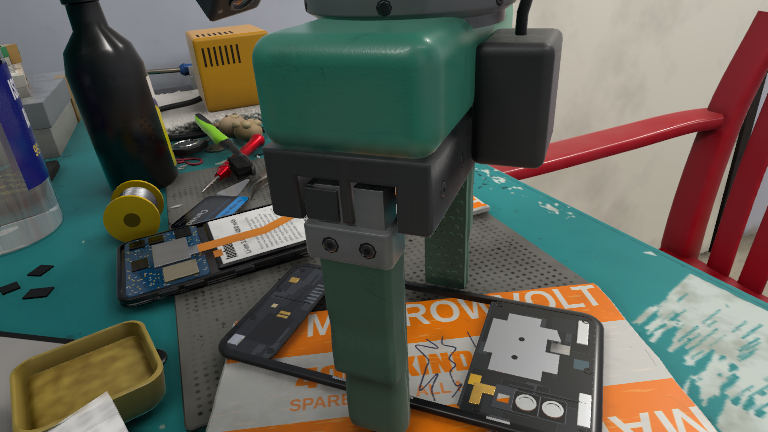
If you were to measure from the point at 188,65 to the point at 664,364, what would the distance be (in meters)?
0.704

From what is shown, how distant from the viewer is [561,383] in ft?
0.619

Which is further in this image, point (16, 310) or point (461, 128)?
point (16, 310)

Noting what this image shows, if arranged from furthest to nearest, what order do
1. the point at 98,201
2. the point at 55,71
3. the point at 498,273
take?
the point at 55,71
the point at 98,201
the point at 498,273

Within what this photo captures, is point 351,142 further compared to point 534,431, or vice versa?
point 534,431

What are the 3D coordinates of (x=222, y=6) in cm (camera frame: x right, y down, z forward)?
(-6.1, -7.9, 19.2)

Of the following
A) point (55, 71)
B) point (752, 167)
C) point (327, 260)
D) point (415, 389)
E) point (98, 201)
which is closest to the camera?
point (327, 260)

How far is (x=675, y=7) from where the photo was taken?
1161 millimetres

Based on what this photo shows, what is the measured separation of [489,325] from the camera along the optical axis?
0.220 m

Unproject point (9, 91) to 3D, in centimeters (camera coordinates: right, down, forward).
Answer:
(-23.0, -7.6, 31.1)

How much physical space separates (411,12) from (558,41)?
0.151ft

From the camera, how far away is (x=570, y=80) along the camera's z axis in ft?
3.635

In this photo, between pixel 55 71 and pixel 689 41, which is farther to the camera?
pixel 689 41

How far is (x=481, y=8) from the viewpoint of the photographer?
132mm

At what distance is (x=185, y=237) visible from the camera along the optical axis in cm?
31.2

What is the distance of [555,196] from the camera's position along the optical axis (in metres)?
1.227

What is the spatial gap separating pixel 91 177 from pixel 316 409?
1.197ft

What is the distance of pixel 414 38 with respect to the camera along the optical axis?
10.8 centimetres

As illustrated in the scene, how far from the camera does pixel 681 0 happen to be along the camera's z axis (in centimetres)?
116.1

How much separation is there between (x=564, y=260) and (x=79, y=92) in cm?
34.6

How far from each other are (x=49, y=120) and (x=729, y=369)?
565mm

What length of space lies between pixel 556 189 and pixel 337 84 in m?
1.184

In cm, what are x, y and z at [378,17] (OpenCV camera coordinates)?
(-0.1, -5.1, 12.9)
